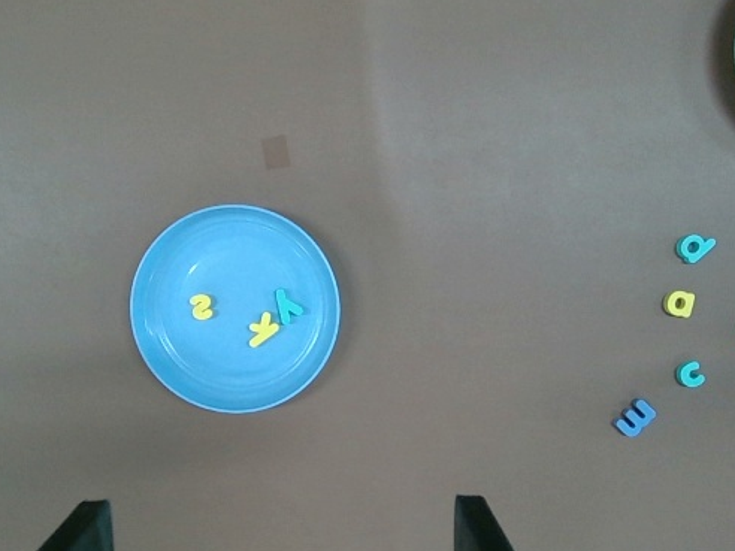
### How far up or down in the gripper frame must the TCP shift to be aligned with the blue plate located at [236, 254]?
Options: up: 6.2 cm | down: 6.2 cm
up: 6.2 cm

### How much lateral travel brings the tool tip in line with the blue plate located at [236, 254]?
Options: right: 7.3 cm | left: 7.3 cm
left: 7.3 cm

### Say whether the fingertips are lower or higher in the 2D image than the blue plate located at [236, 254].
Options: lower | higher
lower

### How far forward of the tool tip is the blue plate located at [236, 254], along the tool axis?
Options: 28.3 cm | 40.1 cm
40.1 cm

